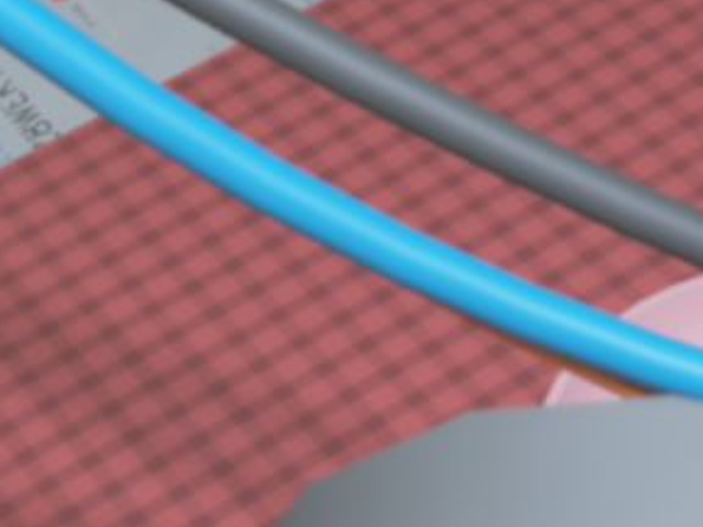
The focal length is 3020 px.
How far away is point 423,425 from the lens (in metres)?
0.861

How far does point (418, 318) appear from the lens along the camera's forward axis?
0.892 meters

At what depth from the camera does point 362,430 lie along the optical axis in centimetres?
86.5

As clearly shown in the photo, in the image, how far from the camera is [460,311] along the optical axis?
1.840 feet

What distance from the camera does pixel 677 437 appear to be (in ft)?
1.148

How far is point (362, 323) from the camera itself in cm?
89.5
